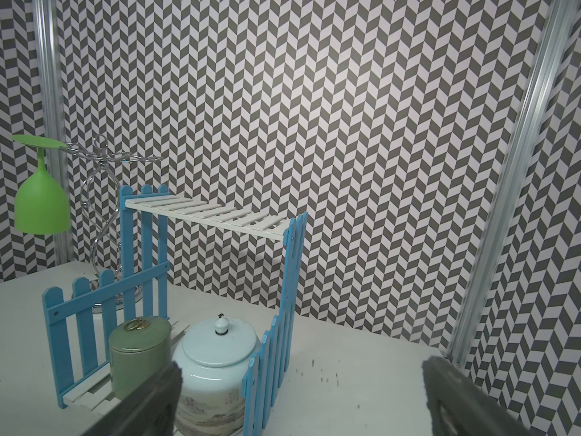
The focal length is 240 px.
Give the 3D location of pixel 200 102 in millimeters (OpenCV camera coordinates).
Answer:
(-225, -268, 613)

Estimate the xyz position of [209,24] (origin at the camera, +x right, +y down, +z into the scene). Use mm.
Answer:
(-189, -420, 580)

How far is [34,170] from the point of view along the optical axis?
2.285 feet

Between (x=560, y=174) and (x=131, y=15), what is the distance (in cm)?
94.3

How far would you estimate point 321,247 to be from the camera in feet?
2.03

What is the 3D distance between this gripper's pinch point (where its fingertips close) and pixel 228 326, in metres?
0.28

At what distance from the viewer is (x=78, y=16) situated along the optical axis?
2.082 feet

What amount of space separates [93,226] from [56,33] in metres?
0.49

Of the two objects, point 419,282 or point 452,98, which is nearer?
point 452,98

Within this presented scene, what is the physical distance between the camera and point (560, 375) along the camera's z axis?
1.152 feet

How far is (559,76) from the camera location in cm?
44.2

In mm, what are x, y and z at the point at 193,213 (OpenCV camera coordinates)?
(-150, -6, 376)

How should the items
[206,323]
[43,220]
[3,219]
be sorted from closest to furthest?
[206,323], [43,220], [3,219]

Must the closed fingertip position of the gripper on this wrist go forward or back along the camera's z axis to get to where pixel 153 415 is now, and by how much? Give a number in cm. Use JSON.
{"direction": "back", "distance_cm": 2.1}

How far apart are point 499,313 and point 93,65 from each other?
3.612 feet

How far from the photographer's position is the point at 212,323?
0.35 m

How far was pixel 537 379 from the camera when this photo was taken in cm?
38.3

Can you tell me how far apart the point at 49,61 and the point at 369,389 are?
1077mm

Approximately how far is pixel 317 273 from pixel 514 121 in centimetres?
50.9

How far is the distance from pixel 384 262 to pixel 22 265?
1021mm

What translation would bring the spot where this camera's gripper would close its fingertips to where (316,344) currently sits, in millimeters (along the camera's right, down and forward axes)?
(57, 219, 459)

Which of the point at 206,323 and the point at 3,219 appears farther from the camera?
the point at 3,219

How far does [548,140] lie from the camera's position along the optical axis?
438mm

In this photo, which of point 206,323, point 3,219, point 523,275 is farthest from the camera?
point 3,219

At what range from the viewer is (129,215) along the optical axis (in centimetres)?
41.6

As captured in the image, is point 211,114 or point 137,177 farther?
point 137,177

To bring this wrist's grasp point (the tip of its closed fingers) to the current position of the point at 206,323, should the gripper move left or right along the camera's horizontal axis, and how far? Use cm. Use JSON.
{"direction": "left", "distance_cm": 12.6}
